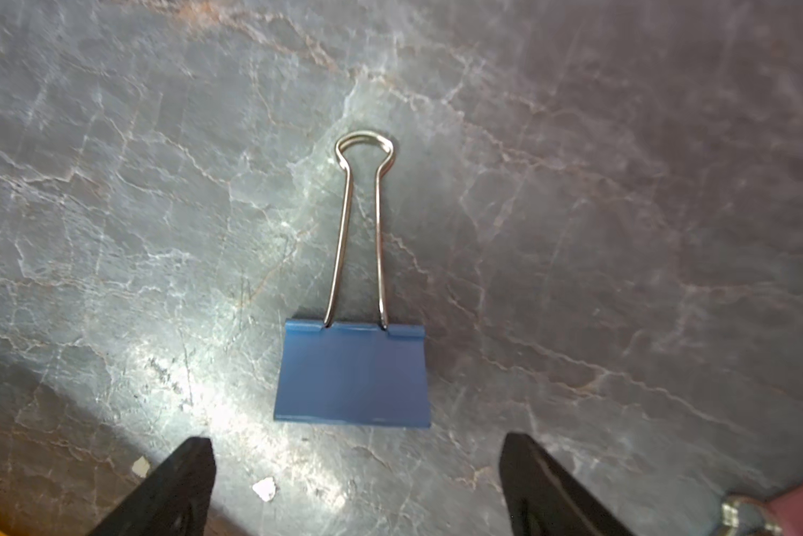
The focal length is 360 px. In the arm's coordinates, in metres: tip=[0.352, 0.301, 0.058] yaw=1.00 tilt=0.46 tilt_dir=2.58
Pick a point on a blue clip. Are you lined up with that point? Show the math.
Blue clip: at (353, 369)
Spot straight below the gripper: (354, 420)
Offset right in the picture ≈ -0.001 m
Offset up in the picture ≈ 0.013 m
Picture right, in the arm's axes = (cos(yaw), sin(yaw)) = (cos(1.00), sin(1.00)) = (0.540, 0.841)
Picture up, in the arm's axes = (-sin(yaw), cos(yaw)) = (-0.841, 0.540)
Move = offset right × picture right + offset up × picture up = -0.001 × (0.540, 0.841) + 0.013 × (-0.841, 0.540) = (-0.011, 0.006) m
New position = tip + move = (0.352, 0.301) + (-0.011, 0.006) = (0.341, 0.307) m
Distance to move = √((-0.011)² + 0.006²) = 0.013 m
Lined up (within 0.02 m)? 0.013 < 0.02, so yes
